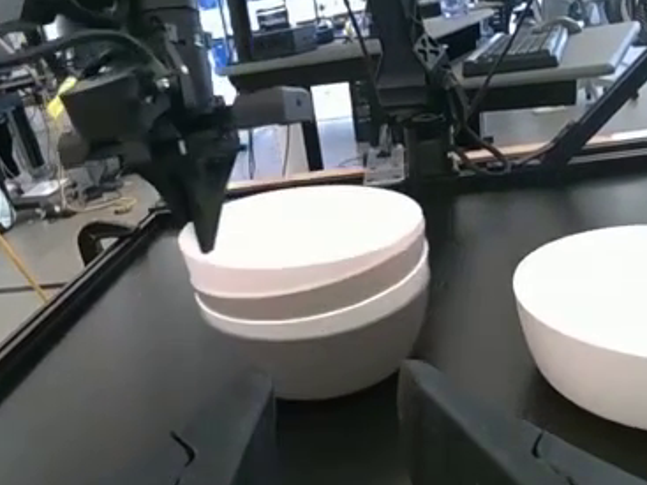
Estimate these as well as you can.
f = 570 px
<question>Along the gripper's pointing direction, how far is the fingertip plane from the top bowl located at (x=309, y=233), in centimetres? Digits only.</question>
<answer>30.4</answer>
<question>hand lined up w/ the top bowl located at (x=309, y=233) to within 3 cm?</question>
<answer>no</answer>
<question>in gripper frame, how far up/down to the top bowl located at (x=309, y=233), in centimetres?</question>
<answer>4.6 down</answer>
